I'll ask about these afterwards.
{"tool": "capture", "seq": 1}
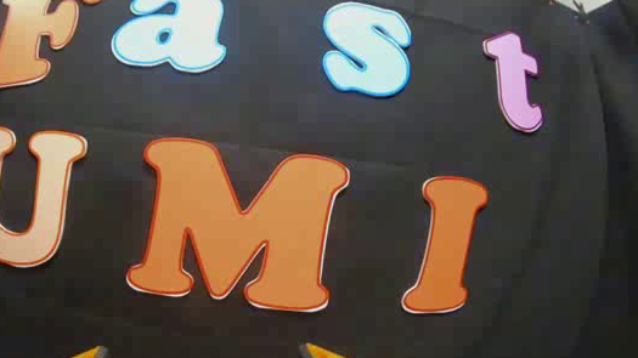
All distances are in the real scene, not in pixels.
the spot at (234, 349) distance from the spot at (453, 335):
469 mm
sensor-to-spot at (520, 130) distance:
840 mm
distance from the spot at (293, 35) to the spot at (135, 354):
791 mm
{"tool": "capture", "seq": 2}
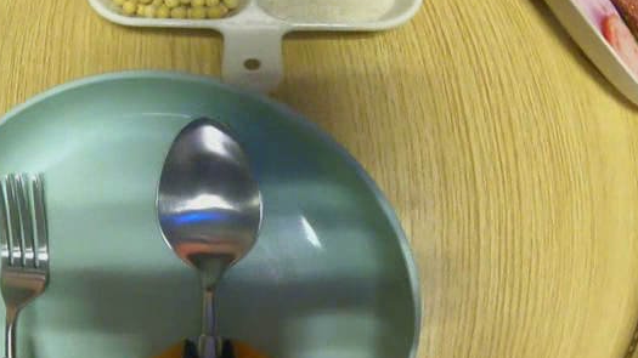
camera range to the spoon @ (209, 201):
142 mm
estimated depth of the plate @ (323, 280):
156 mm
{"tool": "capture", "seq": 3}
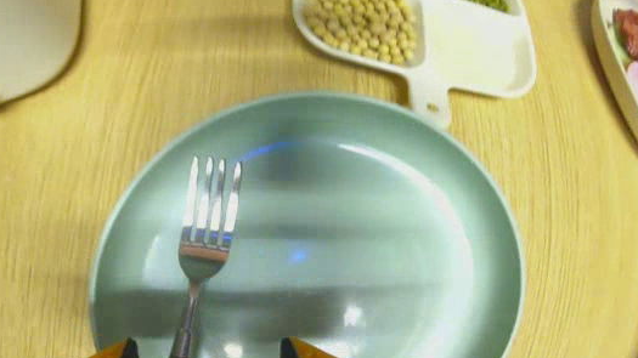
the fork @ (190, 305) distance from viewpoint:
170 mm
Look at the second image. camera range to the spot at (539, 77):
199 mm
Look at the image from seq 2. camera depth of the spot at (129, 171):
149 mm
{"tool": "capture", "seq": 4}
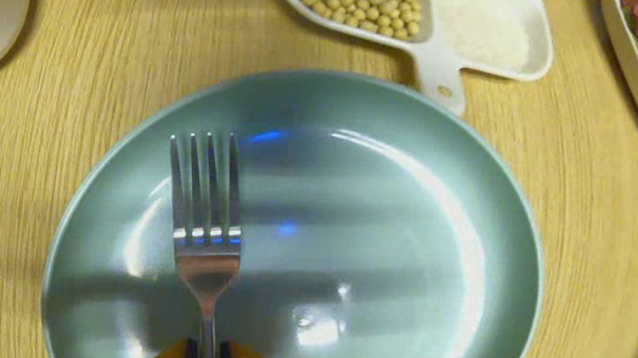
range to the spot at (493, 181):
165 mm
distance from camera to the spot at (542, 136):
209 mm
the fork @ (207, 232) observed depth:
139 mm
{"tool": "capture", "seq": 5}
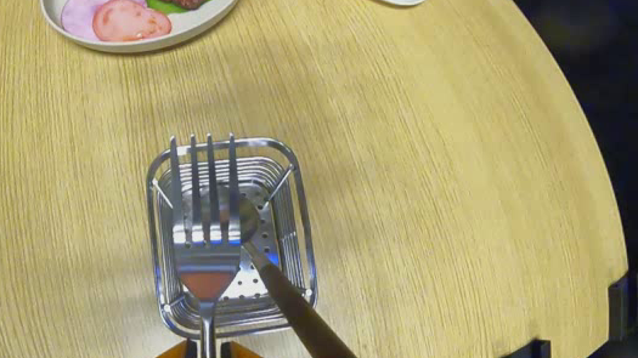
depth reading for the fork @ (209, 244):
140 mm
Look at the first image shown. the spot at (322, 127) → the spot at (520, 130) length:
479 mm
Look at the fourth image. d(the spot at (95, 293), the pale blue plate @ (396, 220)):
134 mm
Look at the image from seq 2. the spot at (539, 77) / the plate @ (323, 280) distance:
175 mm
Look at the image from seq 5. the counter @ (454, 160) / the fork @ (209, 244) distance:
261 mm
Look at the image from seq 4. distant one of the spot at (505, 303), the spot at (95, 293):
The spot at (505, 303)
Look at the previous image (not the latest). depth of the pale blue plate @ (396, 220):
175 mm
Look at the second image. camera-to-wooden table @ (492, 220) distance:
184 mm
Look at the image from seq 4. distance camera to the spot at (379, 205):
174 mm
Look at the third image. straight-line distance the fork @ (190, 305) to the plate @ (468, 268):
145 mm
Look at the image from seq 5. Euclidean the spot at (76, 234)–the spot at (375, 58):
311 mm
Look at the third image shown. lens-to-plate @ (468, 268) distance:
201 mm
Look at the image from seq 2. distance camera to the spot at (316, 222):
157 mm
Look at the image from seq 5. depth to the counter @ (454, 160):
340 mm
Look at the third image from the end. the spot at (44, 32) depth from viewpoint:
162 mm
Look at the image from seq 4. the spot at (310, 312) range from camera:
165 mm
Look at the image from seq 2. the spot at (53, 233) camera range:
141 mm
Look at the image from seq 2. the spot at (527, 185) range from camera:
189 mm
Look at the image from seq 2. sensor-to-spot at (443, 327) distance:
176 mm
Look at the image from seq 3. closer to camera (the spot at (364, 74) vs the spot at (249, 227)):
The spot at (249, 227)
